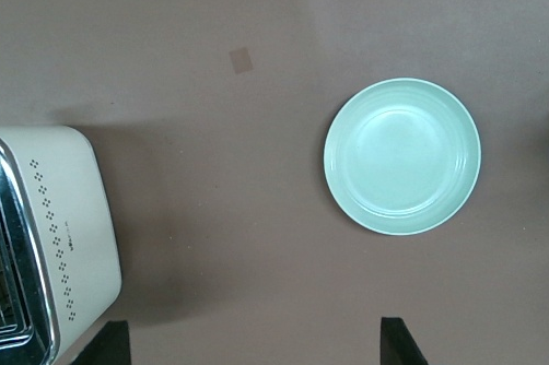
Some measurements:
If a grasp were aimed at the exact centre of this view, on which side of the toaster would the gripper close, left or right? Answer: right
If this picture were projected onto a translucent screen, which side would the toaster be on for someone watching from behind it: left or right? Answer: right
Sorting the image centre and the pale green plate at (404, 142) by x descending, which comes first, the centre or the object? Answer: the object
